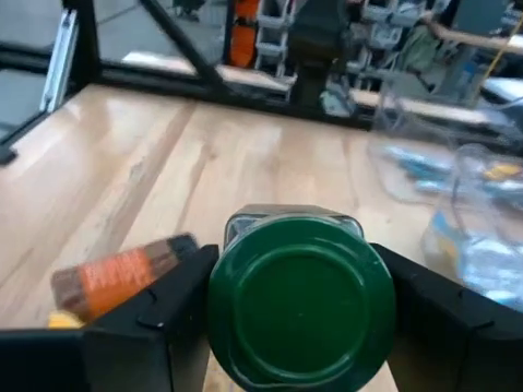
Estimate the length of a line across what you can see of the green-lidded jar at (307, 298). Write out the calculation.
True size ≈ 4.1 cm
Edges: (209, 297), (394, 299)
Apparent size = √((394 − 209)² + (299 − 297)²) = 185 px
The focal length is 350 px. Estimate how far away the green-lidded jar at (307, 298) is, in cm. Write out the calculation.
Depth = focal length × true size / apparent size = 350 × 4.1 / 185 = 7.8 cm
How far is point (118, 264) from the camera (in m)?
0.25
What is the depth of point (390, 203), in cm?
43.4
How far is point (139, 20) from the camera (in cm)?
360.1
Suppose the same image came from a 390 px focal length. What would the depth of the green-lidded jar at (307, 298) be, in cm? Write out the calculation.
Depth = focal length × true size / apparent size = 390 × 4.1 / 185 = 8.6 cm
